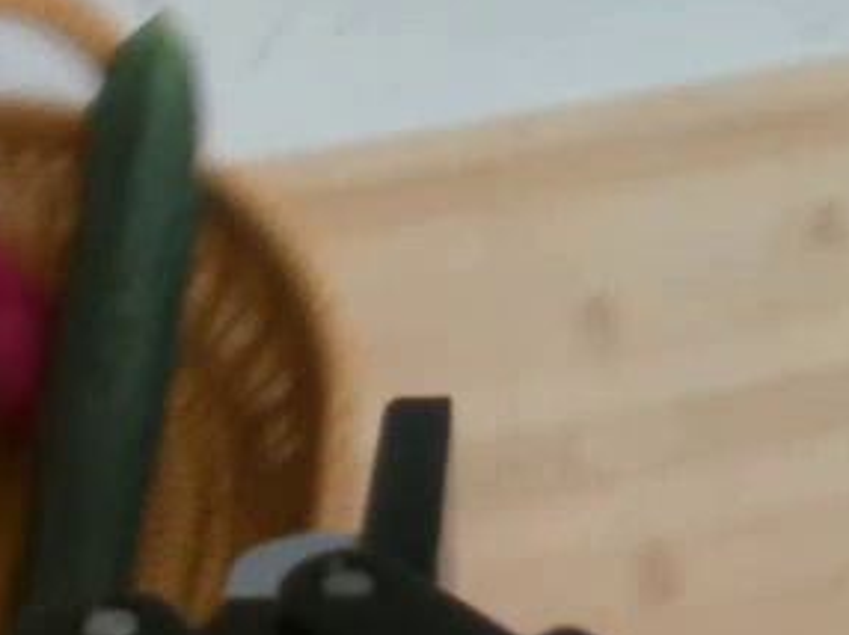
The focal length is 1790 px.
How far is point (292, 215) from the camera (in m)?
0.667
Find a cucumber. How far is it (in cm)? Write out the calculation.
Position in the image: (117, 330)
Endpoints: (60, 310), (180, 330)
Apparent size = √((180 - 60)² + (330 - 310)²) = 122 px
True size ≈ 3.6 cm
Depth = focal length · true size / apparent size = 1790 · 3.6 / 122 = 52.8 cm
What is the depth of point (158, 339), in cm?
54.2
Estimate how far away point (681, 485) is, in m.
0.600
